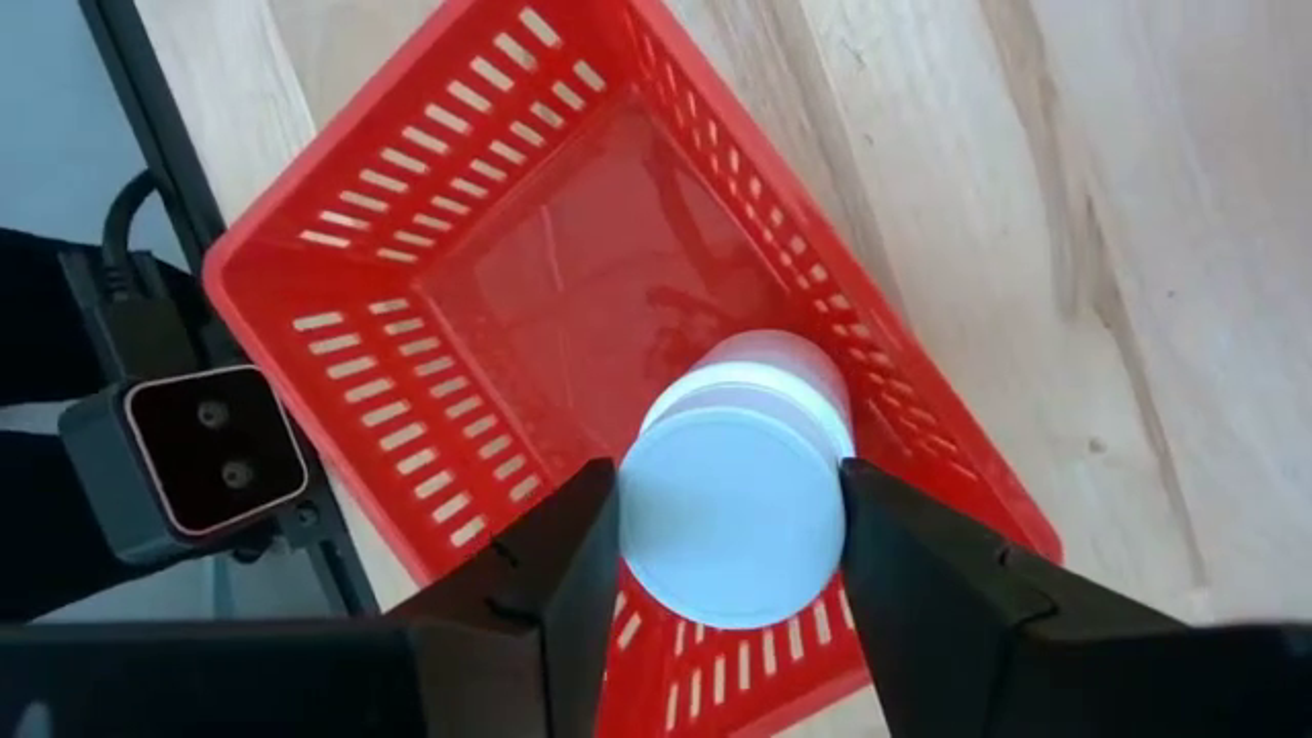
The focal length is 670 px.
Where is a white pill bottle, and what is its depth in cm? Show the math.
Position in the image: (732, 511)
Endpoints: (621, 462), (841, 492)
Size in the image = √((841 - 621)² + (492 - 462)²) = 222 px
Physical size ≈ 3.3 cm
Depth = focal length × physical size / size in the image = 670 × 3.3 / 222 = 10.0 cm
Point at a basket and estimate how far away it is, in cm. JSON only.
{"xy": [513, 244], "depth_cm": 18.8}
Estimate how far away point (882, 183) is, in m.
0.166
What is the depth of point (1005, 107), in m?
0.157
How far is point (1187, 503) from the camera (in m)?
0.162
